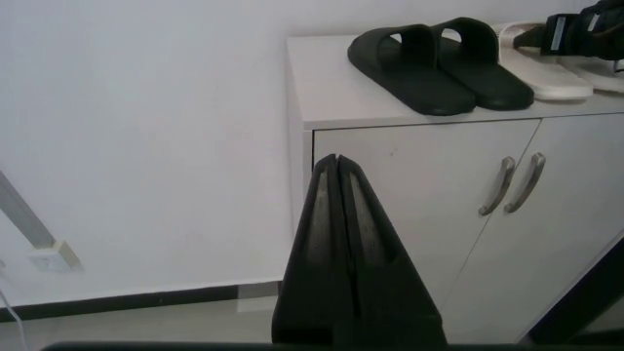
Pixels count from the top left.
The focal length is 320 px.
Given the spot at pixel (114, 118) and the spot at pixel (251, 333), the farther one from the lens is the spot at pixel (251, 333).
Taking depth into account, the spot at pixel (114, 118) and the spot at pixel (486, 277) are five hundred nine millimetres apart.
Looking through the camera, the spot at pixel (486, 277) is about three hundred eighty-seven millimetres away.
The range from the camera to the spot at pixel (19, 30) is three hundred forty-six millimetres.
